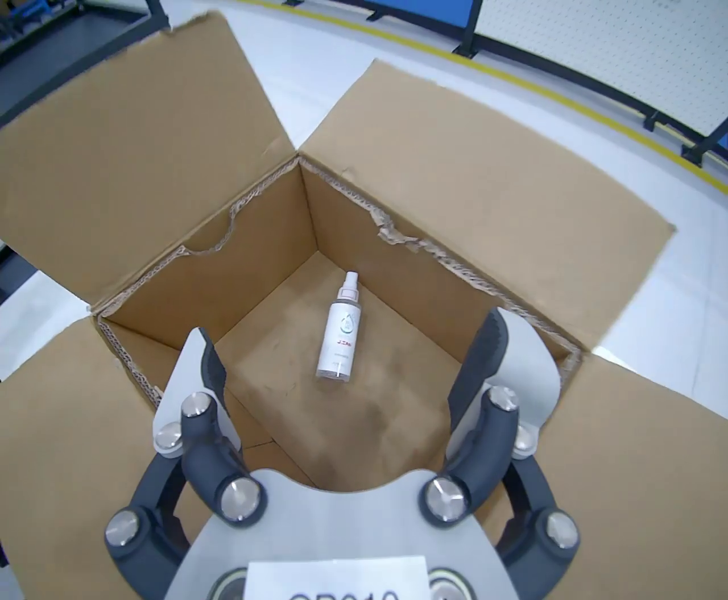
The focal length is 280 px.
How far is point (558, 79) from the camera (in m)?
1.573
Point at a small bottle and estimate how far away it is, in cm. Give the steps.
Pixel: (342, 325)
Endpoints: (332, 378), (351, 272)
Span in pixels = √((351 − 332)² + (378 − 272)²) = 108 px
True span ≈ 12.9 cm
Depth = focal length × true span ÷ span in pixels = 280 × 12.9 ÷ 108 = 33.4 cm
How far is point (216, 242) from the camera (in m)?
0.249
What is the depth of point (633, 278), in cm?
19.1
